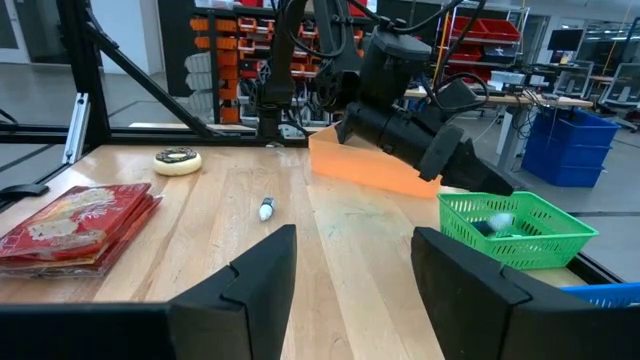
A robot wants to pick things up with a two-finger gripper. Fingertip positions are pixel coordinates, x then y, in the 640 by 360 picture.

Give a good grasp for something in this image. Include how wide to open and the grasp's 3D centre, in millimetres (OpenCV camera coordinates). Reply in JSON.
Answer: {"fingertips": [[254, 212], [280, 213]], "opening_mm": 38, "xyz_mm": [-81, 47, 477]}

